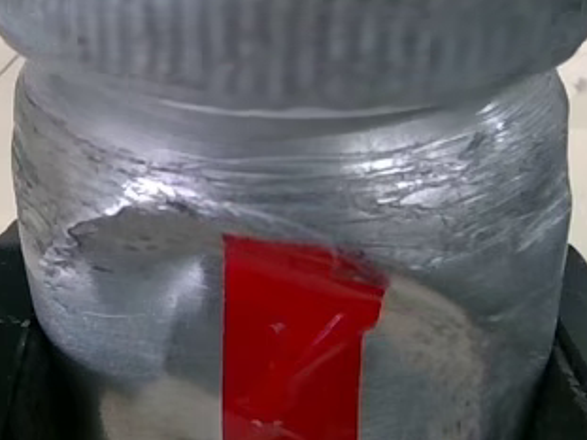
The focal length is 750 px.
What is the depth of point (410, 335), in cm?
5.8
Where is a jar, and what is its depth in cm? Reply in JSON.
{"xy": [295, 371], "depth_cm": 5.9}
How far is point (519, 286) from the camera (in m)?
0.060
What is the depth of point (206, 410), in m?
0.062
